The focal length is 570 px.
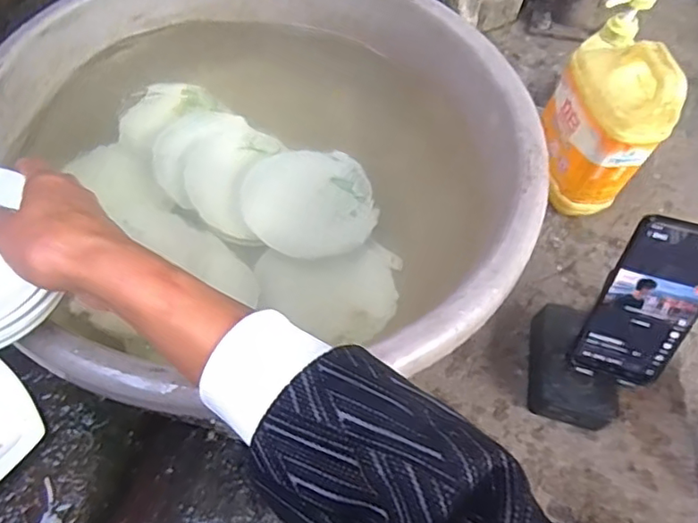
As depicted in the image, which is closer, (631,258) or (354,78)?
(631,258)

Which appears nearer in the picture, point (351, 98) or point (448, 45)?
point (448, 45)

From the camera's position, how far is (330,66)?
0.726 m

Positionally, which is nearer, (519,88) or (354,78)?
(519,88)

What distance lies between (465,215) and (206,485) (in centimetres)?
41.8

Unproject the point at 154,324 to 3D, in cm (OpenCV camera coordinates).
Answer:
(-10.6, 3.4, 30.1)

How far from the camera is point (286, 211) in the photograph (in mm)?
634

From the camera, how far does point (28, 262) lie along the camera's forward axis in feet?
1.019

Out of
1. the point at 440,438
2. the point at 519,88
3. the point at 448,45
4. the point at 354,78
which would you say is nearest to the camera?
the point at 440,438

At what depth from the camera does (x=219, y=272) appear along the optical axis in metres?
0.594

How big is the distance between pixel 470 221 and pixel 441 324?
0.205 m

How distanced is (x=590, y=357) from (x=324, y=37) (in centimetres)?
46.8

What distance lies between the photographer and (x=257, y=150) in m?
0.661

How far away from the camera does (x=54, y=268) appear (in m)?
0.307

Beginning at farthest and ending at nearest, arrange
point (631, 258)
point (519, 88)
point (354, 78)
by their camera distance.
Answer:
point (354, 78) > point (519, 88) > point (631, 258)

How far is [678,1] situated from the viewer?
122.9 cm

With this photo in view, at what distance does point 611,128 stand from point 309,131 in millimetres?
342

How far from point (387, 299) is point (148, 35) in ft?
1.439

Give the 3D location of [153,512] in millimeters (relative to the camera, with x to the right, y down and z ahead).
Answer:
(-223, 286, 635)

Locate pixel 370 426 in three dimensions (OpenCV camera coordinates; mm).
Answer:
(8, 75, 271)

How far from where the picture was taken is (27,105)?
581 mm

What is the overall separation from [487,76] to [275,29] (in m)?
0.277

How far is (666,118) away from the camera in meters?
0.650
